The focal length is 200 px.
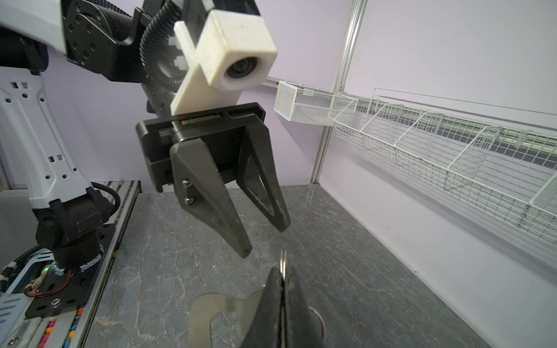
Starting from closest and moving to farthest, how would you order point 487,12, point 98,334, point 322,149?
1. point 98,334
2. point 487,12
3. point 322,149

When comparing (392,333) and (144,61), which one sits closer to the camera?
(144,61)

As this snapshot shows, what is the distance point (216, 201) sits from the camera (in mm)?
127

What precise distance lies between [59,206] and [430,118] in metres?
0.795

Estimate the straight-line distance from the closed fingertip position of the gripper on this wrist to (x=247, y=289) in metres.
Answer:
0.374

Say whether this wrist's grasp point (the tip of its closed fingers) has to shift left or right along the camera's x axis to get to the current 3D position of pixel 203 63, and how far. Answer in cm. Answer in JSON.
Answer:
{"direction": "left", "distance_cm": 3.9}

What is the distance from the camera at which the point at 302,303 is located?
68 mm

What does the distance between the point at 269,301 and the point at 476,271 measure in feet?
2.044

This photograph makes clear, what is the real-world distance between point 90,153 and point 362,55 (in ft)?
3.143

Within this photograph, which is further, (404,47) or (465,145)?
(404,47)

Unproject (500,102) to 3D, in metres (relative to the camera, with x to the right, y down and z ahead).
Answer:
(0.456, -0.126, 0.405)

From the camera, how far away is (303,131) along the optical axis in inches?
33.94

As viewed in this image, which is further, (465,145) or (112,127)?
(112,127)

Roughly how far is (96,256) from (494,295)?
2.746ft

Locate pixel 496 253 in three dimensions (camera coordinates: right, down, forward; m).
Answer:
(0.472, 0.178, 0.428)

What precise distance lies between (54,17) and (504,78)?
71.9 cm

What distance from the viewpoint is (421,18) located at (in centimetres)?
54.6

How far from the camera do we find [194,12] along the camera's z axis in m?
0.094

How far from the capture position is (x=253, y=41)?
0.093 metres

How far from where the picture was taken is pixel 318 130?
34.97 inches

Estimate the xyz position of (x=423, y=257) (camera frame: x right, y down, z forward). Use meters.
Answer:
(0.400, 0.238, 0.548)

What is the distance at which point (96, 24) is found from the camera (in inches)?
7.07

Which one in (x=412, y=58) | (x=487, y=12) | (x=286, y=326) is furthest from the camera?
(x=412, y=58)

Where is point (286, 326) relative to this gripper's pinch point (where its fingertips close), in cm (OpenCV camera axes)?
(0.3, -0.4, -3.4)

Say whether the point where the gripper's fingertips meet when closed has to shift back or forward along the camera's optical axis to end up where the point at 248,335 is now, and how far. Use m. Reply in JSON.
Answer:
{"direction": "back", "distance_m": 0.034}

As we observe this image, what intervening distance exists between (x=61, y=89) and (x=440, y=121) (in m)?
0.997

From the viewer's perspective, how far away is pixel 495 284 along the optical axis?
426mm
